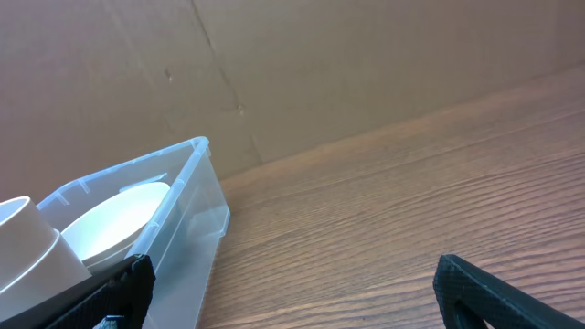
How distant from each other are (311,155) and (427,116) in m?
0.24

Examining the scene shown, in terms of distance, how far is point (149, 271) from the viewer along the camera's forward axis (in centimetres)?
9.4

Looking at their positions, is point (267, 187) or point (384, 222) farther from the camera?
point (267, 187)

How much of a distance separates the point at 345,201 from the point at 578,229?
0.25 m

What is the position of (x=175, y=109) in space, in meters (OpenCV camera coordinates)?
(-0.230, -0.108, 0.591)

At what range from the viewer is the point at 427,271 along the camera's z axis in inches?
11.28

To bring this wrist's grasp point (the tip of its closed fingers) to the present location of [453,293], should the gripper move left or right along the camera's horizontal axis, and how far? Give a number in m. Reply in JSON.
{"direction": "right", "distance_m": 0.047}

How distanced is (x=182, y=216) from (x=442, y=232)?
0.29m

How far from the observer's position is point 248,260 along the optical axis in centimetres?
39.0

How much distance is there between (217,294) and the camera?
35.4 cm

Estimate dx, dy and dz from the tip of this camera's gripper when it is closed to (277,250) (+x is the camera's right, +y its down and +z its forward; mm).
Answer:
(-16, 79, 292)

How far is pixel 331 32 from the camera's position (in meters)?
0.53

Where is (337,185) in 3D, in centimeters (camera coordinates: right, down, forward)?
(7.6, 3.6, 47.3)

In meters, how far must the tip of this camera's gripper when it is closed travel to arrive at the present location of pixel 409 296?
0.23

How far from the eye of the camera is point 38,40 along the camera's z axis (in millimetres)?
531

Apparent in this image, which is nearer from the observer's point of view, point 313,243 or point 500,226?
point 500,226

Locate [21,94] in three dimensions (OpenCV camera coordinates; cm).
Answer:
(-52.5, -13.4, 57.4)

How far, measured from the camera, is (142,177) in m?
0.50

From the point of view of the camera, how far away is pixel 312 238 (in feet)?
1.27

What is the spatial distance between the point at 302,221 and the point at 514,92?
47.2 centimetres

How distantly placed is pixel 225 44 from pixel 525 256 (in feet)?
1.72

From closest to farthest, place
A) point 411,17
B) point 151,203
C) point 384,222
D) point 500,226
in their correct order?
point 500,226
point 384,222
point 151,203
point 411,17

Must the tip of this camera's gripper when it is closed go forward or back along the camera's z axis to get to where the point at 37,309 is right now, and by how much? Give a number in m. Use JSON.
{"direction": "back", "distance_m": 0.035}

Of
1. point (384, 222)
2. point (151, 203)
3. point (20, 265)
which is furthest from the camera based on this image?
point (151, 203)

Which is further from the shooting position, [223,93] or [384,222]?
[223,93]

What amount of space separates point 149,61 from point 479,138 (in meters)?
0.58

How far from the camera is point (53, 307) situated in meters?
0.06
